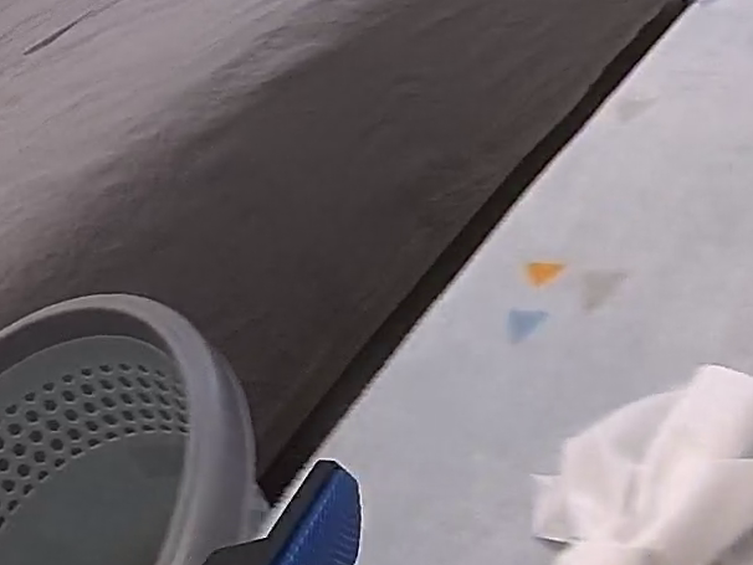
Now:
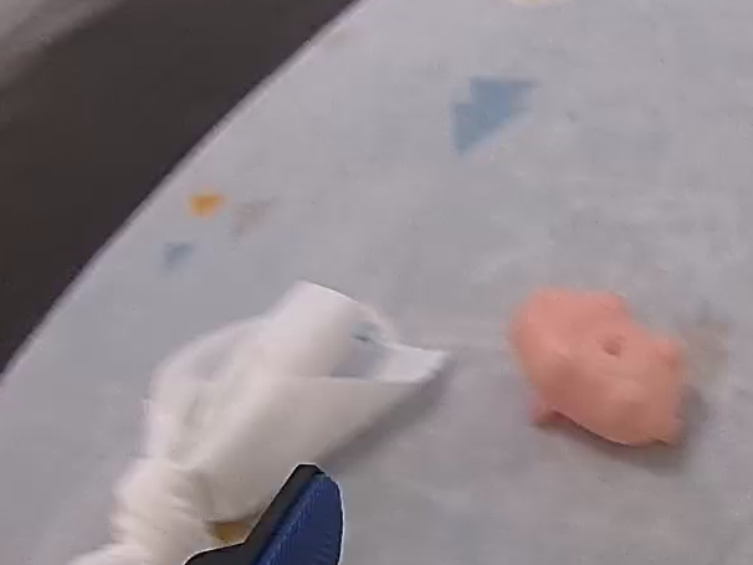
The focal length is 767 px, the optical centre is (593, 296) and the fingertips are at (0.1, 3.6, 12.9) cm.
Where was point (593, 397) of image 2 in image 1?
out of view
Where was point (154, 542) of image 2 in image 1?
out of view
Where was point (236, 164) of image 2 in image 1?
[565, 233]
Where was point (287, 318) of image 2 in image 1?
[705, 400]
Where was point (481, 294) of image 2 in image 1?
out of view
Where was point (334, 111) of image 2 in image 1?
[659, 184]
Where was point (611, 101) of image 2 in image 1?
out of view
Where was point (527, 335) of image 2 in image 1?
out of view
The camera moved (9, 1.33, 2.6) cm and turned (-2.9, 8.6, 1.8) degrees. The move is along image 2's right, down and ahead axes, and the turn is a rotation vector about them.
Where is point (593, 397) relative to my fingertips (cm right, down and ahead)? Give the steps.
Same point in image 1: out of view, so can't triangulate
Depth: about 19.3 cm
Right of the camera = (x - centre x) * depth / focal length = (593 - 593) * 19.3 / 767 = 0.0 cm
Down from the camera = (y - centre y) * depth / focal length = (397 - 296) * 19.3 / 767 = 2.5 cm
Offset = (right, down, depth) - fingertips = (0.0, 2.5, 19.3) - (0.1, 3.6, 12.9) = (-0.1, -1.1, 6.4) cm
Between the fingers? no
